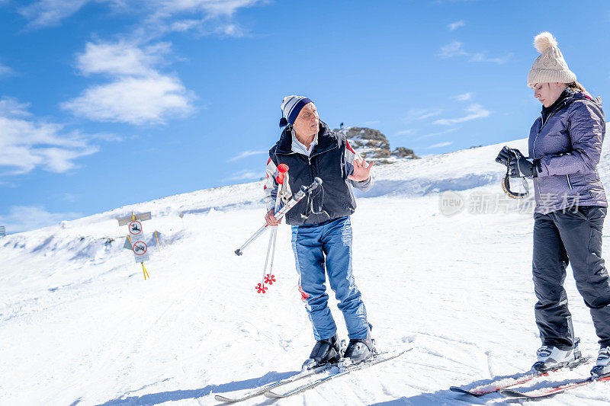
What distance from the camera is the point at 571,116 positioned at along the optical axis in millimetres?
2562

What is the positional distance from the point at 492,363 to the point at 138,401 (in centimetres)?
272

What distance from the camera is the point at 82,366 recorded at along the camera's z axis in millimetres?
4262

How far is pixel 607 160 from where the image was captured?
13633mm

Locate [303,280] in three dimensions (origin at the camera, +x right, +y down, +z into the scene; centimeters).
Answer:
(-1, 64, 319)

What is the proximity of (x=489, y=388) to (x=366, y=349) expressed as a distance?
37.7 inches

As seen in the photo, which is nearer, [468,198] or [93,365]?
[93,365]

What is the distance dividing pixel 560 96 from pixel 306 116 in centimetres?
183

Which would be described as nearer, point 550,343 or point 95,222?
point 550,343

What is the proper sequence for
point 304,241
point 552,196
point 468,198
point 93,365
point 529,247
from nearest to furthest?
point 552,196 < point 304,241 < point 93,365 < point 529,247 < point 468,198

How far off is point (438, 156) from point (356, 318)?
27.8 meters

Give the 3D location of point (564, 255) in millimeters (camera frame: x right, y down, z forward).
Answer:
(1834, 372, 2719)

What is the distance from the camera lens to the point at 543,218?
277 centimetres

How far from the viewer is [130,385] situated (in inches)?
134

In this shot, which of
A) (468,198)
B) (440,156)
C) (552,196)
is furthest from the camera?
(440,156)

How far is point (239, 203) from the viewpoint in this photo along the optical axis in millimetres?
27359

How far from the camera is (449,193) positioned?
17.1 metres

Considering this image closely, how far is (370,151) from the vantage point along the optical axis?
43625 millimetres

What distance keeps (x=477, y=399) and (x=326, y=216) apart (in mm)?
1562

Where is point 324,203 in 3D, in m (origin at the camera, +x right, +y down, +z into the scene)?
(0.16, 0.01, 3.07)

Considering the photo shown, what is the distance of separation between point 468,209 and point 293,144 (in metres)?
11.4

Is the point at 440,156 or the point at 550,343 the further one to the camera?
the point at 440,156

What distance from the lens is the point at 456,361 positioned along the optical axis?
9.68 ft
